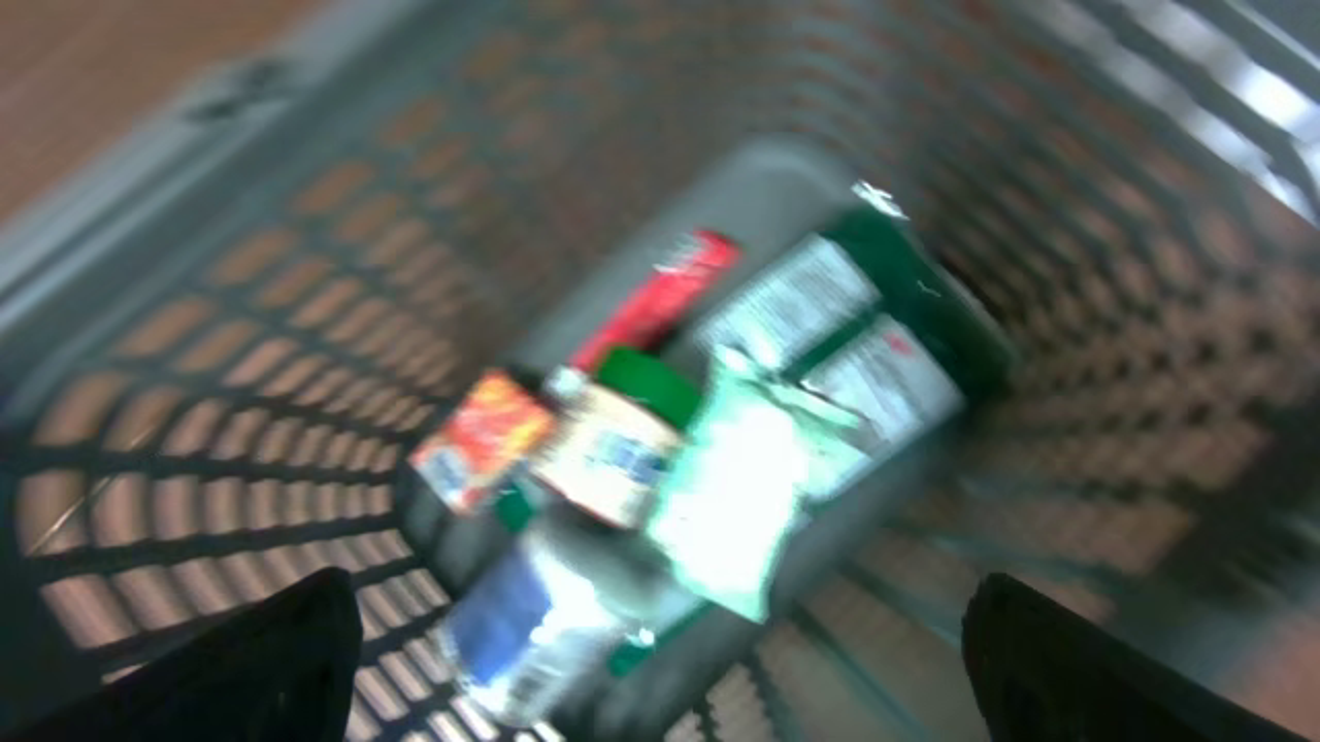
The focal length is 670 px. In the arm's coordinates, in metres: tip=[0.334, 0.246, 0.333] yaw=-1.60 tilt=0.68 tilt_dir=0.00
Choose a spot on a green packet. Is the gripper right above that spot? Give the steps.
Green packet: pixel (768, 433)
Spot straight below the gripper: (675, 546)
Error right in the picture ≈ 0.053 m
Error up in the picture ≈ 0.063 m
Picture right, in the arm's axes = (cos(yaw), sin(yaw)) = (cos(-1.60), sin(-1.60)) = (-0.029, -1.000)
Picture up, in the arm's axes = (-sin(yaw), cos(yaw)) = (1.000, -0.029)
Move = error right × picture right + error up × picture up = 0.053 × (-0.029, -1.000) + 0.063 × (1.000, -0.029) = (0.061, -0.055) m
Goal = tip + move = (0.334, 0.246) + (0.061, -0.055) = (0.395, 0.191) m
Distance to move = √(0.061² + (-0.055)²) = 0.082 m
Lined up (within 0.02 m)? 0.082 ≥ 0.02, so no
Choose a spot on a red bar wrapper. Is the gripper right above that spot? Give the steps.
Red bar wrapper: pixel (685, 275)
Spot straight below the gripper: (675, 546)
Error right in the picture ≈ 0.007 m
Error up in the picture ≈ 0.167 m
Picture right, in the arm's axes = (cos(yaw), sin(yaw)) = (cos(-1.60), sin(-1.60)) = (-0.029, -1.000)
Picture up, in the arm's axes = (-sin(yaw), cos(yaw)) = (1.000, -0.029)
Move = error right × picture right + error up × picture up = 0.007 × (-0.029, -1.000) + 0.167 × (1.000, -0.029) = (0.167, -0.012) m
Goal = tip + move = (0.334, 0.246) + (0.167, -0.012) = (0.501, 0.234) m
Distance to move = √(0.167² + (-0.012)²) = 0.167 m
Lined up (within 0.02 m)? 0.167 ≥ 0.02, so no
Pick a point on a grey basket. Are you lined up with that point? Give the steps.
Grey basket: pixel (364, 227)
Spot straight below the gripper: (675, 546)
Error right in the picture ≈ -0.118 m
Error up in the picture ≈ 0.122 m
Picture right, in the arm's axes = (cos(yaw), sin(yaw)) = (cos(-1.60), sin(-1.60)) = (-0.029, -1.000)
Picture up, in the arm's axes = (-sin(yaw), cos(yaw)) = (1.000, -0.029)
Move = error right × picture right + error up × picture up = -0.118 × (-0.029, -1.000) + 0.122 × (1.000, -0.029) = (0.125, 0.114) m
Goal = tip + move = (0.334, 0.246) + (0.125, 0.114) = (0.459, 0.360) m
Distance to move = √(0.125² + 0.114²) = 0.169 m
Lined up (within 0.02 m)? 0.169 ≥ 0.02, so no
